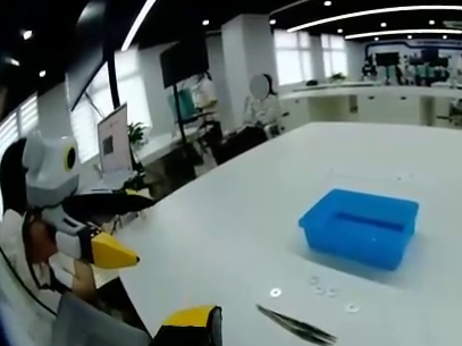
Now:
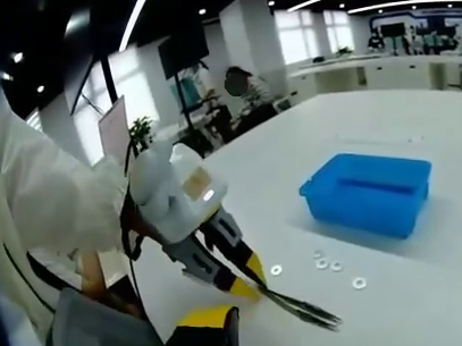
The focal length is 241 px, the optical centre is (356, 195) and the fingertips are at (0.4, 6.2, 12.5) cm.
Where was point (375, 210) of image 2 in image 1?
[368, 244]
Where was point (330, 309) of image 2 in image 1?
[326, 329]
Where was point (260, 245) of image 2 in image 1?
[259, 268]
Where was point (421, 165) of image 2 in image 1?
[410, 204]
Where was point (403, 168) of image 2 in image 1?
[393, 207]
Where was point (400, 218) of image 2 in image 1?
[389, 252]
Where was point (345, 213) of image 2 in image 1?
[340, 245]
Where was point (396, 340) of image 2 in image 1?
out of view
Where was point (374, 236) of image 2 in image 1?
[365, 267]
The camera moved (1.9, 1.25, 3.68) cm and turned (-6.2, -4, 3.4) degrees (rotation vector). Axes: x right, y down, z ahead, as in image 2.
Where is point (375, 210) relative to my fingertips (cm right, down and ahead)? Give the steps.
In image 1: (368, 244)
Lens distortion: small
Without the rotation = (368, 244) rotated by (6.2, 4, -3.4) degrees = (387, 216)
Shift in x = 387 - 375 = 12 px
Pixels from centre = 387 - 356 = 31 px
Depth = (focal length * move right - pixels from centre * move ahead) / shift = (241 * 1.9 - 31 * 3.68) / 12 = (457.9 - 114.08) / 12 = 343.82 / 12 = 28.7 cm
Right of the camera = (x - centre x) * depth / focal length = (375 - 356) * 28.7 / 241 = 2.3 cm
Down from the camera = (y - centre y) * depth / focal length = (210 - 195) * 28.7 / 241 = 1.8 cm
From the fingertips = (right, down, depth) - fingertips = (2.3, 1.8, 28.7) - (0.4, 6.2, 12.5) = (1.9, -4.4, 16.2) cm
Between the fingers? no
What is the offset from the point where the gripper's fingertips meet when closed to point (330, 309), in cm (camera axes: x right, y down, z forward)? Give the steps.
In image 1: (326, 329)
Lens distortion: too large to triangulate
Estimated depth ≈ 23.4 cm
Right of the camera ≈ -2.8 cm
Down from the camera ≈ 12.1 cm
From the fingertips = (right, down, depth) - fingertips = (-2.8, 12.1, 23.4) - (0.4, 6.2, 12.5) = (-3.2, 5.9, 10.9) cm
Between the fingers? no
